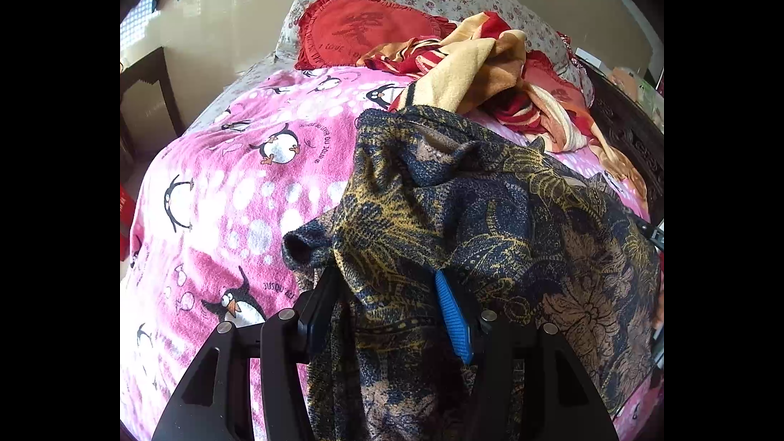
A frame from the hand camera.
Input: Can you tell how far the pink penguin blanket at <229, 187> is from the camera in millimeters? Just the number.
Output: 130
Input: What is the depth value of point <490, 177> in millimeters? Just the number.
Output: 126
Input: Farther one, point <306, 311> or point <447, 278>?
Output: point <447, 278>
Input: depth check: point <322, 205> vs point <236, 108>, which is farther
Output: point <236, 108>
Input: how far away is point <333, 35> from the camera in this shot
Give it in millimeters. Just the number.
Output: 393
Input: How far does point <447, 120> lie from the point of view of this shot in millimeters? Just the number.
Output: 115
